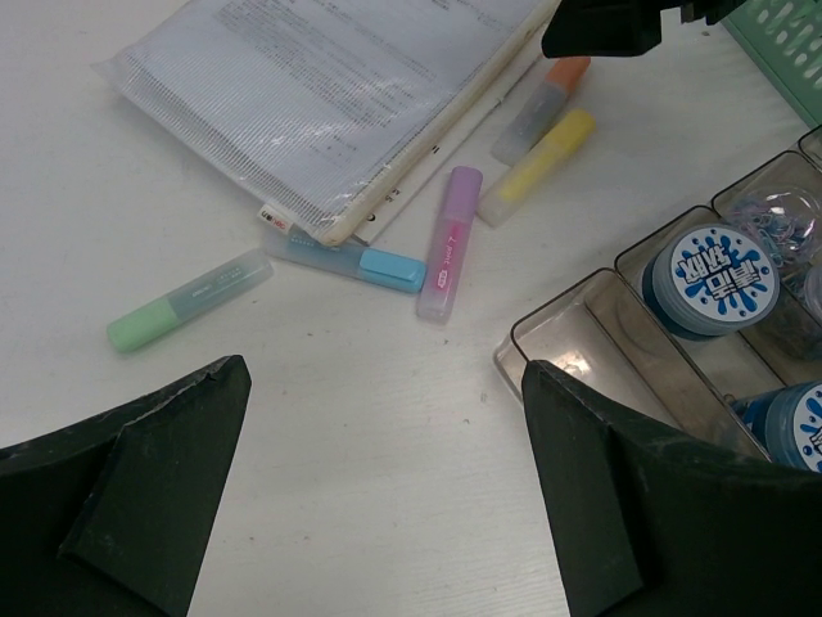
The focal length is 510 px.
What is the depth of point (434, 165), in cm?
38.8
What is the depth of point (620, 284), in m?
0.298
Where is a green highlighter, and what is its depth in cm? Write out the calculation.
Position in the image: (244, 273)
Edge pixels: (112, 342), (267, 259)
Size in pixels = sqrt((267 - 112)^2 + (342 - 259)^2) = 176 px
Actual size: about 11.7 cm
Depth = focal length * actual size / size in pixels = 510 * 11.7 / 176 = 33.9 cm
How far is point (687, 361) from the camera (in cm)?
28.2
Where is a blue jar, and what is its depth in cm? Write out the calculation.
Position in the image: (712, 283)
Edge pixels: (664, 325), (758, 244)
Size in pixels = sqrt((758 - 664)^2 + (325 - 244)^2) = 124 px
Actual size: about 7.0 cm
Depth = focal length * actual size / size in pixels = 510 * 7.0 / 124 = 28.8 cm
